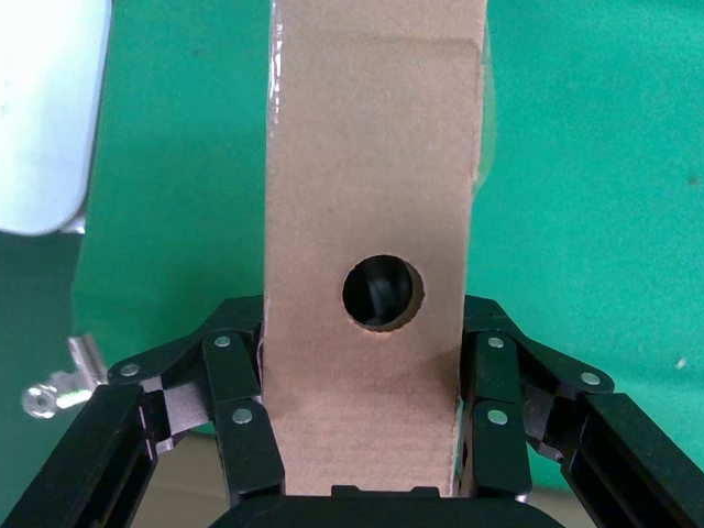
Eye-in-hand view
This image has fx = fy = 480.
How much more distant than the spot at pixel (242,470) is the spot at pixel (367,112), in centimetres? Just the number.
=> 3.7
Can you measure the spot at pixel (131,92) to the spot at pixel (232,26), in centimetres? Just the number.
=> 8.2
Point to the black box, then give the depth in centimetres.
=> no black box in this image
